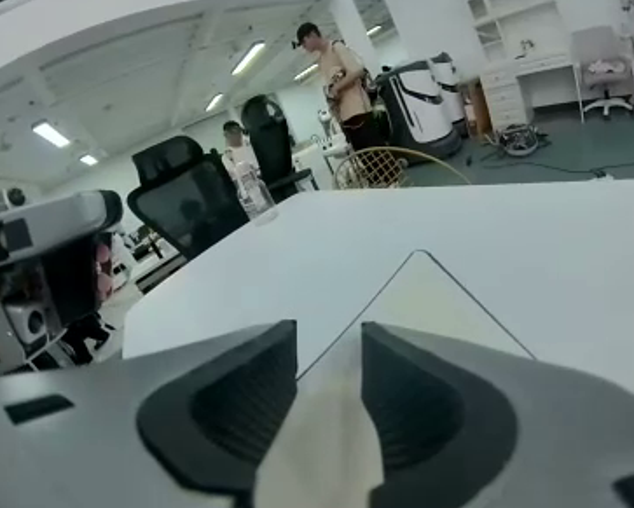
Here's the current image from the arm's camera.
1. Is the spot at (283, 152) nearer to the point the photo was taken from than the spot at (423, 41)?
yes
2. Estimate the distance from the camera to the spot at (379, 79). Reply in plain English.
About 2.26 metres.
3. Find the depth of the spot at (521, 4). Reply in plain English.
It's about 1.45 metres away.
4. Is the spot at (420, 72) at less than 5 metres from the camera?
yes
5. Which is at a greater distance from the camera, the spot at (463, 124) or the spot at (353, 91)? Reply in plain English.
I think the spot at (463, 124).
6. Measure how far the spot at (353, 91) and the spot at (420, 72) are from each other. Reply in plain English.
Around 0.92 metres.
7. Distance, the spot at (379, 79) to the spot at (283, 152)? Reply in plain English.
approx 1.69 metres
